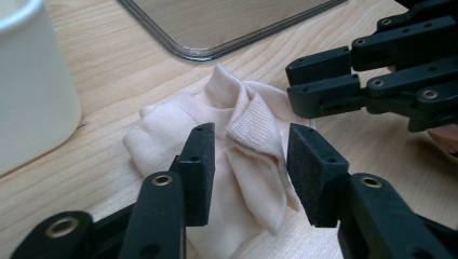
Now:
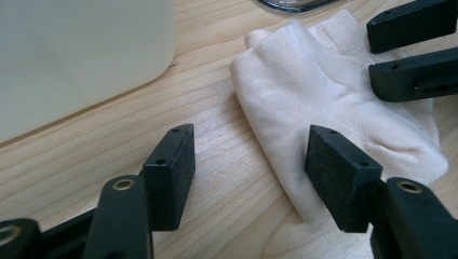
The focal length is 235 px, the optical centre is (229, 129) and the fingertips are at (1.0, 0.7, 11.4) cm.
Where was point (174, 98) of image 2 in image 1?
[83, 160]
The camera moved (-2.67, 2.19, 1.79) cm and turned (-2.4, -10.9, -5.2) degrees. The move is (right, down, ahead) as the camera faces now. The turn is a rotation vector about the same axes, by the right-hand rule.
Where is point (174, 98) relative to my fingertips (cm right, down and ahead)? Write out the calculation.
Same point in image 1: (83, 160)
Lens distortion: small
With the camera's turn undone = (83, 160) rotated by (2.4, 10.9, 5.2) degrees = (138, 137)
Disparity in y = 137 - 98 = 39 px
Pixels from centre = 137 - 129 = 8 px
Depth = (focal length × move down - pixels from centre × move ahead) / disparity = (235 × 2.19 - 8 × 1.79) / 39 = (514.65 - 14.32) / 39 = 500.33 / 39 = 12.8 cm
Right of the camera = (x - centre x) × depth / focal length = (174 - 229) × 12.8 / 235 = -3.0 cm
Down from the camera = (y - centre y) × depth / focal length = (98 - 129) × 12.8 / 235 = -1.7 cm
Offset = (right, down, depth) - fingertips = (-3.0, -1.7, 12.8) - (1.0, 0.7, 11.4) = (-4.0, -2.4, 1.4) cm
Would closing now pinch that exact spot? no
